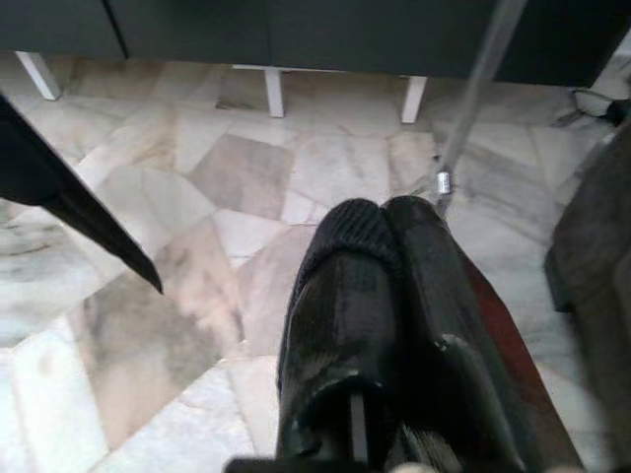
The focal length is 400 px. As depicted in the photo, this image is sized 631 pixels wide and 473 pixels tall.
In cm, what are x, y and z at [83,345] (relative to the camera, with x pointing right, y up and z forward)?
(-45.7, -22.6, 78.0)

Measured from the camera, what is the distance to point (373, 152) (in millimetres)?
1070

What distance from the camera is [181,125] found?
1.140m

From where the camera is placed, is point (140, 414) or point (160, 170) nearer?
point (140, 414)

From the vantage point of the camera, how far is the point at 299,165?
104.6 centimetres

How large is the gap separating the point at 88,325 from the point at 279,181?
53.1 cm

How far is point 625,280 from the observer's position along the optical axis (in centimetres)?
64.4

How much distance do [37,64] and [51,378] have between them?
89.8 centimetres

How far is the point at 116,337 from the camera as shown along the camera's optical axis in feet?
2.583

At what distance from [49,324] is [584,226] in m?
1.077

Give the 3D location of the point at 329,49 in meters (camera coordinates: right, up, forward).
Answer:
(0.033, 0.404, 0.884)

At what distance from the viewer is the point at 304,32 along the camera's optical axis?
86.0cm

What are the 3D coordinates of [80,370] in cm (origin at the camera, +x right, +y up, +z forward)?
(-44.7, -26.6, 75.4)

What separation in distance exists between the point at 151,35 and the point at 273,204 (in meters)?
0.478

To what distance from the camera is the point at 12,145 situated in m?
0.382

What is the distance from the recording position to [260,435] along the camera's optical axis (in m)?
0.687

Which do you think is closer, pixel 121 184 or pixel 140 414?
pixel 140 414

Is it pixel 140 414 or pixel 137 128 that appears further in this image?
pixel 137 128

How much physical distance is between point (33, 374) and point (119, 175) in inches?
19.71

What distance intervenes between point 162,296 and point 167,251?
0.110 m

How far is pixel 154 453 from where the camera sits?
2.210ft
